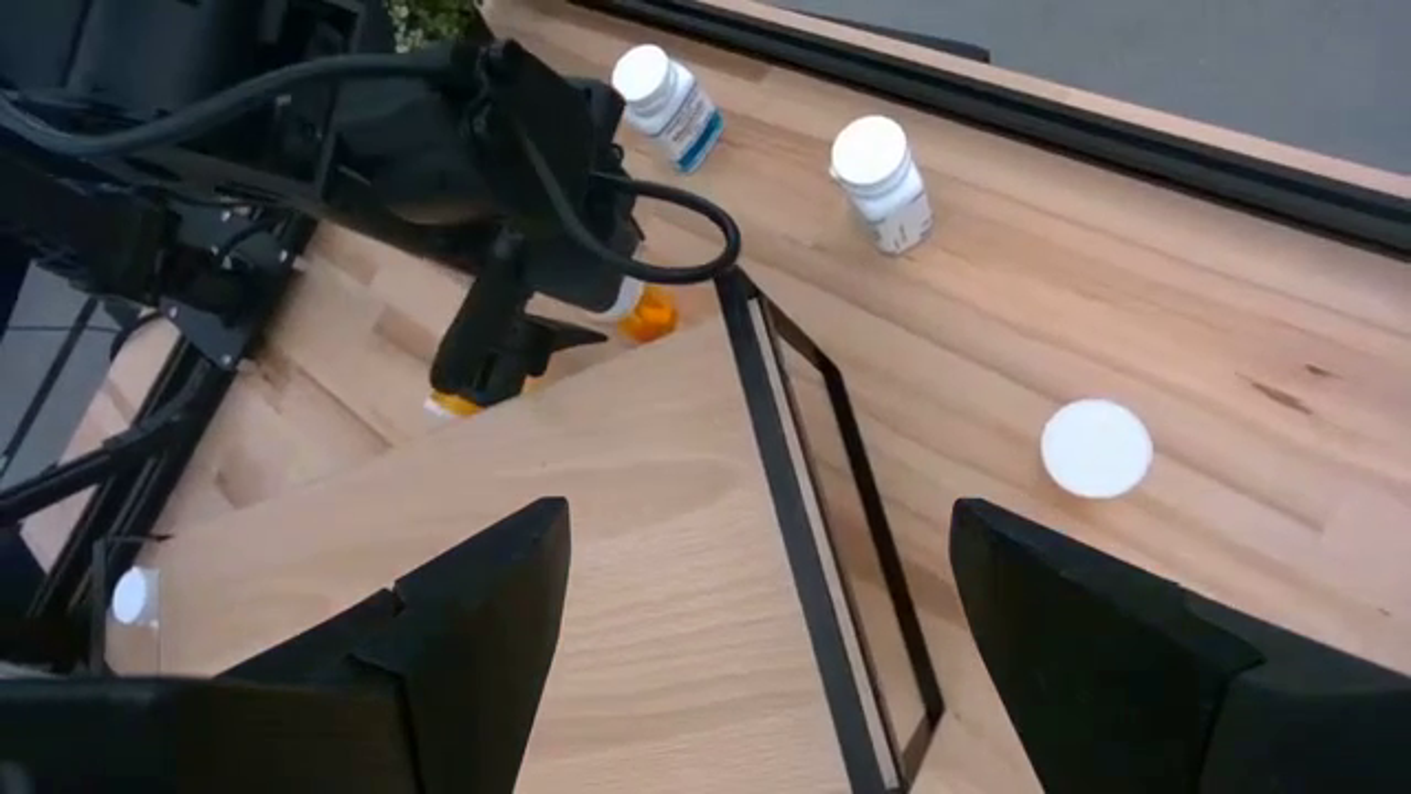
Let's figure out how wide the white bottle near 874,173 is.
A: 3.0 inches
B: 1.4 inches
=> B
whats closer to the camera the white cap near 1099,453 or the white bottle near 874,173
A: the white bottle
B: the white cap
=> B
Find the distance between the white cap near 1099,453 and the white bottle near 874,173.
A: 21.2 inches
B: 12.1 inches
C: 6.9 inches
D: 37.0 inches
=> C
